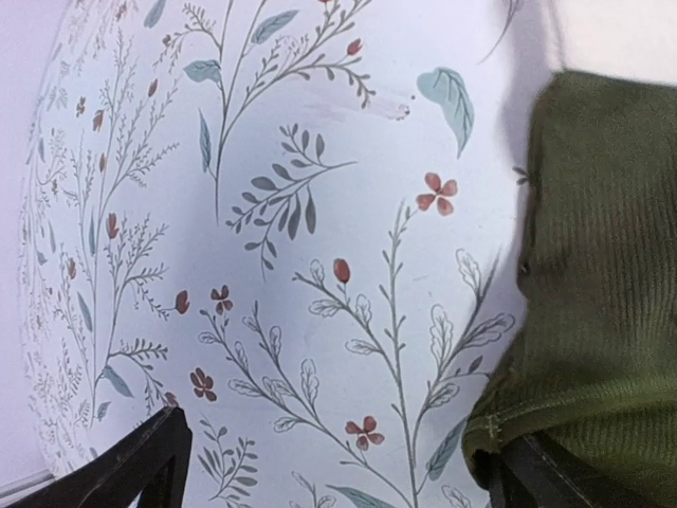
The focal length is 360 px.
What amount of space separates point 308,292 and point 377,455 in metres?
0.064

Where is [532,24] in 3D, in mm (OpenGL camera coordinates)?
(59, 67, -83)

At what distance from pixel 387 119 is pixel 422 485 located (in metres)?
0.124

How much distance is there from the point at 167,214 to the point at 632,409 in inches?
7.56

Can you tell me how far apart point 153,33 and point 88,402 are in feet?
0.875

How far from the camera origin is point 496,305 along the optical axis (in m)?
0.094

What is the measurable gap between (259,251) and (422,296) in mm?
61

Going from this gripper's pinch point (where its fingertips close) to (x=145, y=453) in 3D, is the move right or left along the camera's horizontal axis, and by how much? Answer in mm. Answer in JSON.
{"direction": "left", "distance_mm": 46}

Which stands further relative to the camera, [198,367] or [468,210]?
[198,367]

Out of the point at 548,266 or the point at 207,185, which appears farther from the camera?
the point at 207,185

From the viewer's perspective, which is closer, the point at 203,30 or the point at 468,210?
the point at 468,210

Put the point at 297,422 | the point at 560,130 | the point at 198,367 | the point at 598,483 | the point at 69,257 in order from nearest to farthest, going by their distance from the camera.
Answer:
1. the point at 598,483
2. the point at 560,130
3. the point at 297,422
4. the point at 198,367
5. the point at 69,257

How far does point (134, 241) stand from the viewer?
16.8 cm

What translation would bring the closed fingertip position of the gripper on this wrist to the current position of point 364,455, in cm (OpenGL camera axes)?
(1.0, -2.2, -2.1)

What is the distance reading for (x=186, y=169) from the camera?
0.147 meters

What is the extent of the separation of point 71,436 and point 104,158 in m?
0.281

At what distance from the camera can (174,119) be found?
151 mm

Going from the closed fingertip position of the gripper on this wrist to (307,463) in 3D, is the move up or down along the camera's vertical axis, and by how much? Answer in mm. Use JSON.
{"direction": "down", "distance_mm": 34}

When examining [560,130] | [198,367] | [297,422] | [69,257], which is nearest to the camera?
[560,130]

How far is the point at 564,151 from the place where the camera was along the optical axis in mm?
81

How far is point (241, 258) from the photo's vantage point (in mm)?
134

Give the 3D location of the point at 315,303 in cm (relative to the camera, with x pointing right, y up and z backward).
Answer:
(-0.7, -1.8, -12.1)

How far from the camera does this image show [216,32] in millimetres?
138

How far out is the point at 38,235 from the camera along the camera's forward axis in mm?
251

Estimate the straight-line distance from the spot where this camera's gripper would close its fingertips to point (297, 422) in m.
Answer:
0.040

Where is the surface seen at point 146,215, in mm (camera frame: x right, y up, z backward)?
(-94, 17, -163)

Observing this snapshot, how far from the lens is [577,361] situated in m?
0.079
